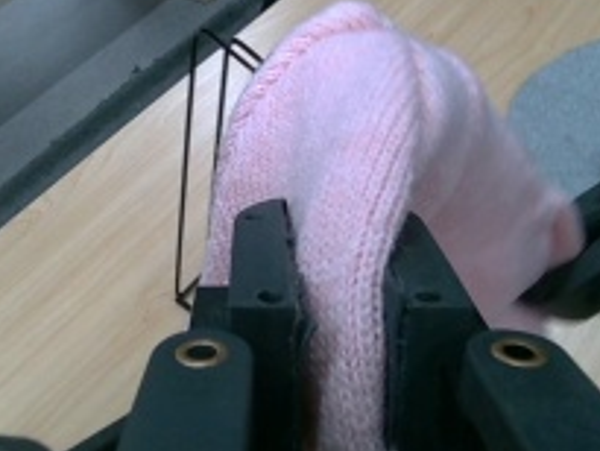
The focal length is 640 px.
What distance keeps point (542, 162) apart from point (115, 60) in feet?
4.810

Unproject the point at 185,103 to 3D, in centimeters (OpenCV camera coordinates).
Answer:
(-11.1, -11.8, 60.9)

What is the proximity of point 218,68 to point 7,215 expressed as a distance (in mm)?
983

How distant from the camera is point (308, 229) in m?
0.095

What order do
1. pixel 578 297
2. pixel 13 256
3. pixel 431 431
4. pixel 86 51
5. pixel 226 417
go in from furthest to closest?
pixel 86 51
pixel 13 256
pixel 578 297
pixel 431 431
pixel 226 417

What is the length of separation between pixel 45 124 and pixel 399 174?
1658 mm

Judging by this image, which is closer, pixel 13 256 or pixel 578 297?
pixel 578 297

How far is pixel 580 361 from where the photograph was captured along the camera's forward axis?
0.392 metres

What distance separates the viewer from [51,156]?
151.2cm

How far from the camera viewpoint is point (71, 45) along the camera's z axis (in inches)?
70.80

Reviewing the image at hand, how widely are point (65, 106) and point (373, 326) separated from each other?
1.686 m

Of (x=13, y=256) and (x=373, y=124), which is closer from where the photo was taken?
(x=373, y=124)

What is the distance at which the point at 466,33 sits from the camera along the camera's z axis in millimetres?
601

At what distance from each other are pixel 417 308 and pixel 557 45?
561mm

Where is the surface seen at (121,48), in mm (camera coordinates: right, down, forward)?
(-501, -495, 1740)

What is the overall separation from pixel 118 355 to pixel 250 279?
1.290 feet

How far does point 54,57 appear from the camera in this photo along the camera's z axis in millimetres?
1778

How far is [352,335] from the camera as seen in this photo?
3.42 inches

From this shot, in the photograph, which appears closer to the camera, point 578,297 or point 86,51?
point 578,297

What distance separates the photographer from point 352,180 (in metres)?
0.093

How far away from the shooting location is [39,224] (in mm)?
542

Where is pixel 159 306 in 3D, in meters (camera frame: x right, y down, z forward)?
(-0.105, 0.060, 0.468)

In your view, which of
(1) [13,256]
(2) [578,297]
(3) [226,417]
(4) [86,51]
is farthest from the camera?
(4) [86,51]
